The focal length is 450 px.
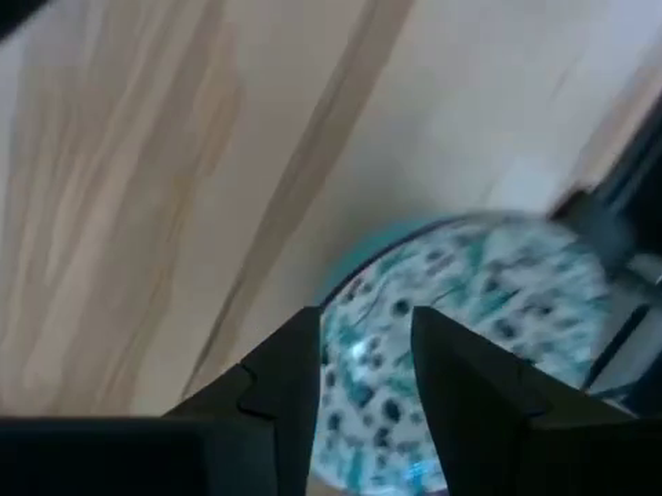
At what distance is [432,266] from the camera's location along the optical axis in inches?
6.27

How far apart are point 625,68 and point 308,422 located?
0.211m

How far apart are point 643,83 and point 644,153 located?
0.117 ft

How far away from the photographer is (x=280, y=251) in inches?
7.38

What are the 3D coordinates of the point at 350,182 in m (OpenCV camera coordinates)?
(0.008, -0.027, 0.184)

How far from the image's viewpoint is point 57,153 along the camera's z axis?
149 millimetres

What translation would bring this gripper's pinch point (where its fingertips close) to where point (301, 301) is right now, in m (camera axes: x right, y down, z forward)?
(-0.023, 0.004, 0.090)

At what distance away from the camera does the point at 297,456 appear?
0.246 feet

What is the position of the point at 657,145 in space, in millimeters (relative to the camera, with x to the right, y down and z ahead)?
(162, -51, 221)

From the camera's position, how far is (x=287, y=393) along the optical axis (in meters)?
0.065

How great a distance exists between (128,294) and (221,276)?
0.120ft

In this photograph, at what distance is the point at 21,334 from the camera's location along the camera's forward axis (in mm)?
170

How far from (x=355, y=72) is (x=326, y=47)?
0.014 meters

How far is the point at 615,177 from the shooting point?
0.733 feet

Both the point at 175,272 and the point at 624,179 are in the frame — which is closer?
the point at 175,272

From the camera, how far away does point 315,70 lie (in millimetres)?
162

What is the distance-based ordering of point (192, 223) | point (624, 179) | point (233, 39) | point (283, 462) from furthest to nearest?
point (624, 179) > point (192, 223) > point (233, 39) > point (283, 462)

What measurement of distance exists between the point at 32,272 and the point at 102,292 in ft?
0.081

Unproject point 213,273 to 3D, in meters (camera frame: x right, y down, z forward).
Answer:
(-0.048, 0.010, 0.183)

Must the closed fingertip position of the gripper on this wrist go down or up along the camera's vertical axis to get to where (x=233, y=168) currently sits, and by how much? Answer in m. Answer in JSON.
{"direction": "up", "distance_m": 0.050}

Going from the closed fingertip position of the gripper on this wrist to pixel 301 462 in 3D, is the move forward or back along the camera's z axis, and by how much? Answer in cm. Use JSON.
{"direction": "back", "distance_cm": 3.0}

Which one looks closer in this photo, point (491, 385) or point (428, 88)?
point (491, 385)

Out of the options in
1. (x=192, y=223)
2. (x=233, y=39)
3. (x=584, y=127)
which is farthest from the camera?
(x=584, y=127)

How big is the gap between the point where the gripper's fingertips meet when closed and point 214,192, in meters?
0.090

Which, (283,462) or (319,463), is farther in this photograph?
(319,463)

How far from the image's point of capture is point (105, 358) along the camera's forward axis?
0.604 feet

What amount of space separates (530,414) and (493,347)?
0.024 metres
